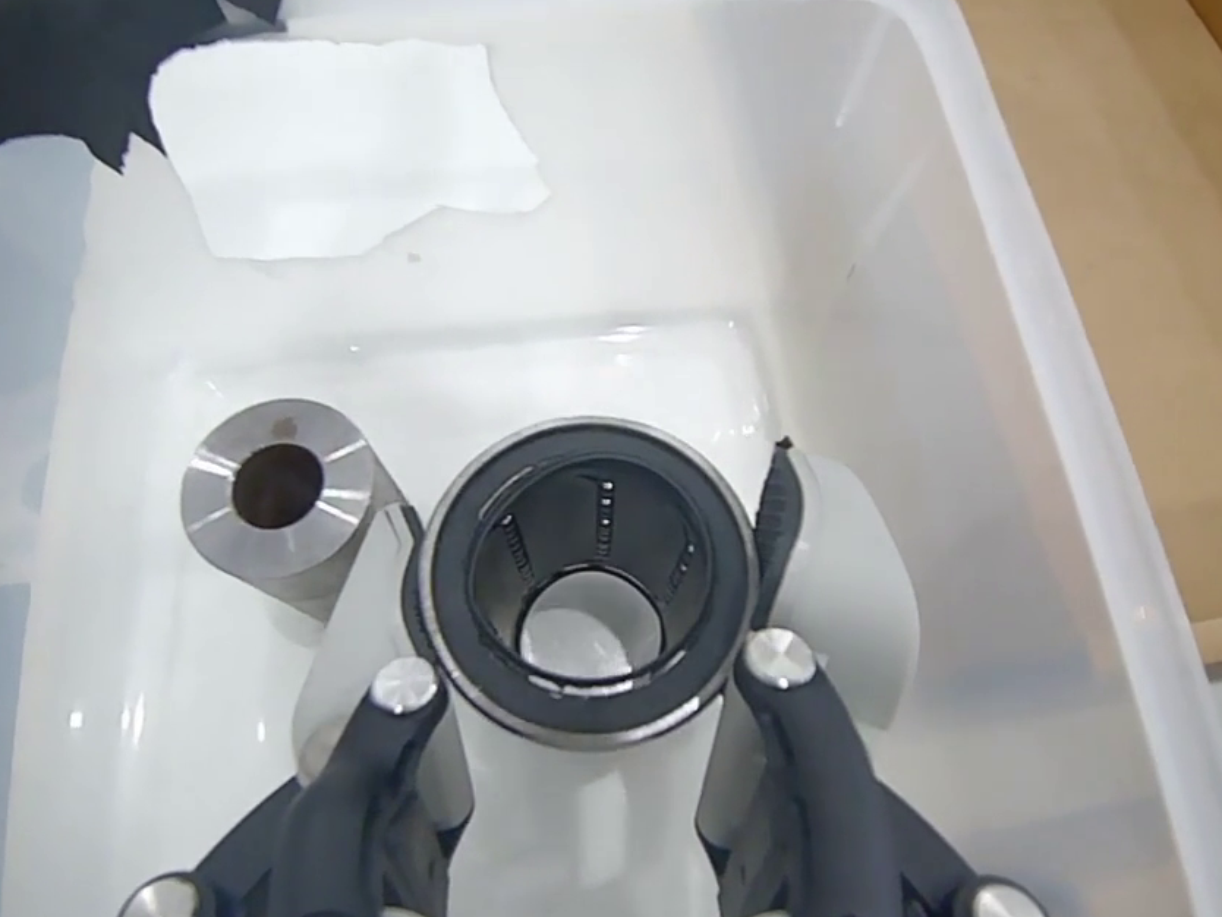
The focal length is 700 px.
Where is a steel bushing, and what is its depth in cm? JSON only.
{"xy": [274, 503], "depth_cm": 14.1}
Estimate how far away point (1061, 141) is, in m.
0.232
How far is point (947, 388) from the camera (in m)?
0.116
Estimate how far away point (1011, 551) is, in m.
0.101
